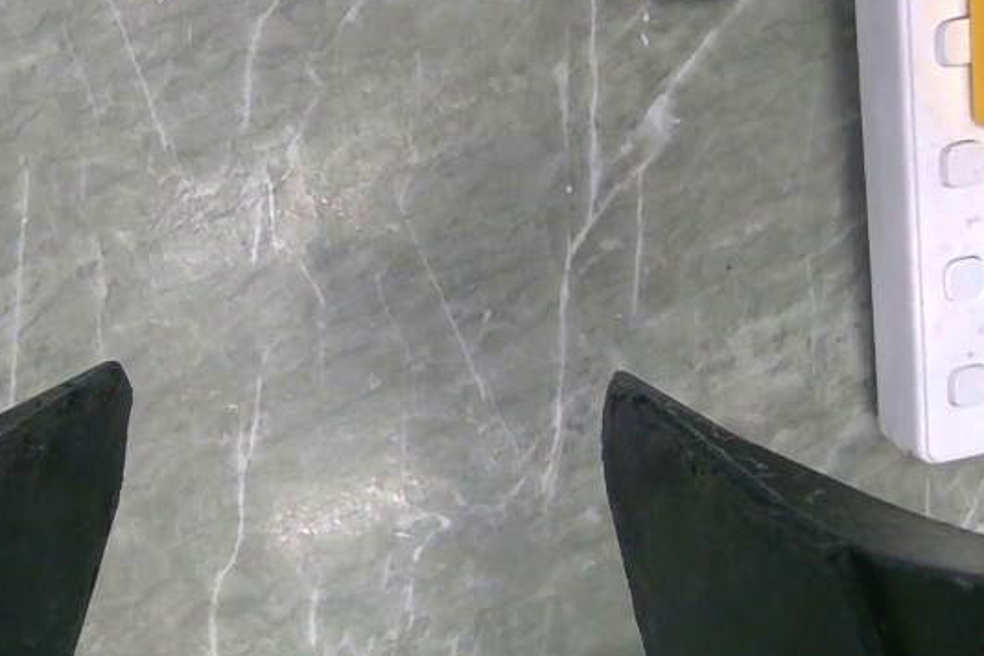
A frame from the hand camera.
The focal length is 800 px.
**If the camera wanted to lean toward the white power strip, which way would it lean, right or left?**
right

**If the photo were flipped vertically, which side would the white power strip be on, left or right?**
right

